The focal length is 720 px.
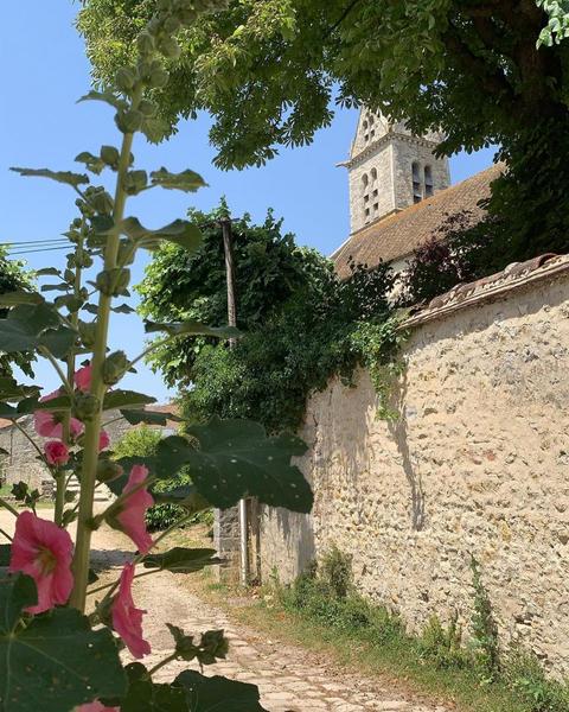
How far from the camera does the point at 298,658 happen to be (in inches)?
256

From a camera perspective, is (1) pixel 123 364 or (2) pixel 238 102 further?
(2) pixel 238 102

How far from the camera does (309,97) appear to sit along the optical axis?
10.1 m

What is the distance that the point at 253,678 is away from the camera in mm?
5910

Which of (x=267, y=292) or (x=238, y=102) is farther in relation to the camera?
(x=267, y=292)

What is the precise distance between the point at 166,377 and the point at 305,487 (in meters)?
12.7

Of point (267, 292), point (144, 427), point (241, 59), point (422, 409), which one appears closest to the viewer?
point (422, 409)

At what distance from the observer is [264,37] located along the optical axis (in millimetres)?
7164

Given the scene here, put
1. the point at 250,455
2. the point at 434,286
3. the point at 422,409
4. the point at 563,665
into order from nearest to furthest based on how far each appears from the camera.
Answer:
1. the point at 250,455
2. the point at 563,665
3. the point at 422,409
4. the point at 434,286

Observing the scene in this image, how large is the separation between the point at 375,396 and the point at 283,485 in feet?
20.8

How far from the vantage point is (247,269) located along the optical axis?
12.8m

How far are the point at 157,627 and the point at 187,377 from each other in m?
5.87

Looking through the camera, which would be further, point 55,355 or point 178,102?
point 178,102

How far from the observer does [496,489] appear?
5363mm

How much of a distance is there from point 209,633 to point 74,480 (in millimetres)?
419

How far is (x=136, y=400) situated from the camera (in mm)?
1123

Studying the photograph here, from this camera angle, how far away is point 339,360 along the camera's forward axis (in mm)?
7586

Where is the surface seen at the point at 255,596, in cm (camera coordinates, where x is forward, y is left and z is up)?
(957, 39, -321)

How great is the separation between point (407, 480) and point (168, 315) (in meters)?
7.59

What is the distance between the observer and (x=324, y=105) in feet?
33.7

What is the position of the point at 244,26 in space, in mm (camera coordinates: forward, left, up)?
(7273, 404, 3345)

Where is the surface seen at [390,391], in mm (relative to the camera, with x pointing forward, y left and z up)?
(6801, -1009, -332)

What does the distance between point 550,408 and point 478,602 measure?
5.48ft
